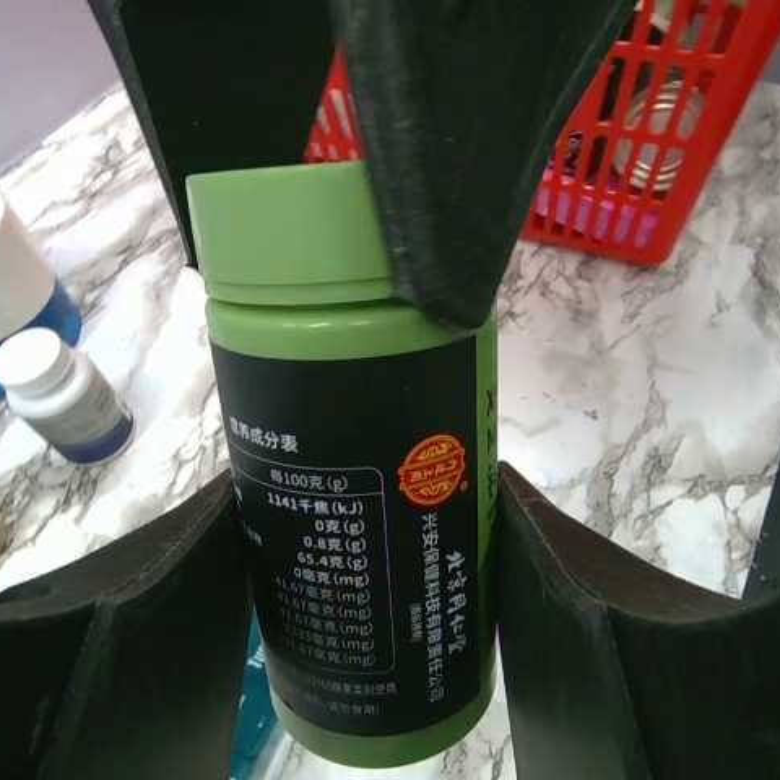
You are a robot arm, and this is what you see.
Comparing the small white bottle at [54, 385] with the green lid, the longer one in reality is the small white bottle.
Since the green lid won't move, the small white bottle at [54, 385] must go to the right in the image to meet it.
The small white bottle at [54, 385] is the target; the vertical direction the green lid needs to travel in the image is down.
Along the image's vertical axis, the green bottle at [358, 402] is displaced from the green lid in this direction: down.
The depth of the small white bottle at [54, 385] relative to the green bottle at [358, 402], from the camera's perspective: farther.
